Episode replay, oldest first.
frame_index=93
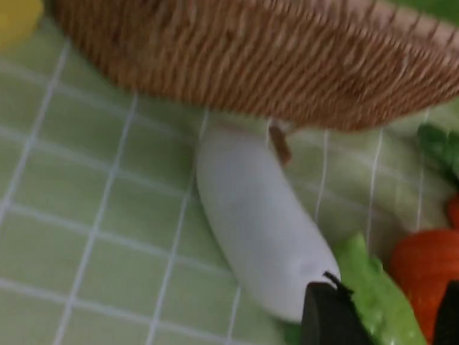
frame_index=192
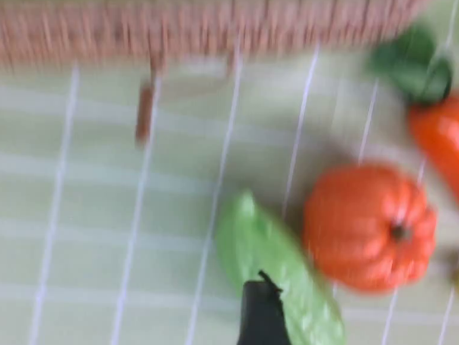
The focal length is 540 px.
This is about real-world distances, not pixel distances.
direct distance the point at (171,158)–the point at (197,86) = 4.5 centimeters.
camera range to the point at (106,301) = 31.6 centimeters.
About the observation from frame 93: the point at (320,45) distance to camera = 27.0 centimeters.
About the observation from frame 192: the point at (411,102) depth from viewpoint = 36.4 centimeters.
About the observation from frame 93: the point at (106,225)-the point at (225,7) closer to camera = The point at (225,7).
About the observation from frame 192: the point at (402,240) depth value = 31.7 centimeters.
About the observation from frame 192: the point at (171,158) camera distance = 32.1 centimeters.
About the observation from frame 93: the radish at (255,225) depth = 29.4 centimeters.
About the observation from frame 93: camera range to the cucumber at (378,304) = 32.1 centimeters.
